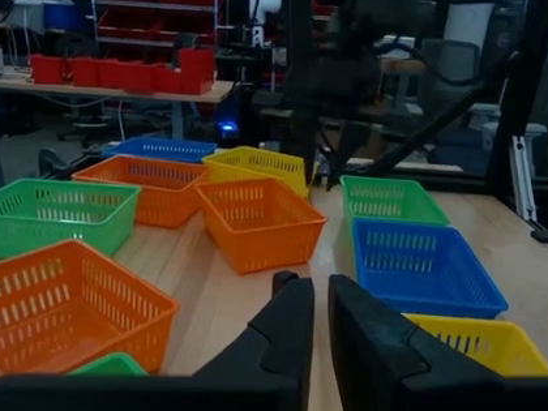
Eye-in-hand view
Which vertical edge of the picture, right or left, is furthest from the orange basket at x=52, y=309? right
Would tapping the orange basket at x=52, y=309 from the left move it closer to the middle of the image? yes
